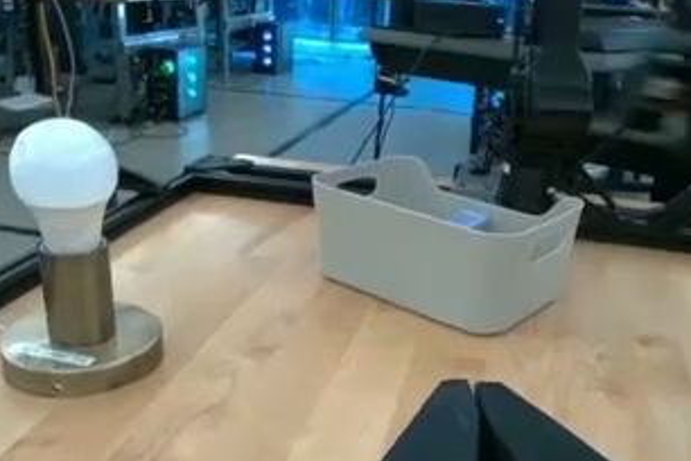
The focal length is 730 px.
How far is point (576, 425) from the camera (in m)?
0.443
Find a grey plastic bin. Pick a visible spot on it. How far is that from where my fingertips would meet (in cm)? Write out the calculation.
Where the fingertips would meet: at (468, 408), depth ≈ 11.0 cm
Grey plastic bin: at (457, 272), depth ≈ 53.1 cm
Ahead = object depth - fingertip depth = 53.1 - 11.0 = 42.1 cm
Right of the fingertips ≈ 3.1 cm
Down from the fingertips ≈ -2.5 cm
Distance = sqrt(ahead^2 + right^2 + down^2) = sqrt(42.1^2 + 3.1^2 + (-2.5)^2) = 42.3 cm
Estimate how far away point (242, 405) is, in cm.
43.8
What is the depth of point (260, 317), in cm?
54.6
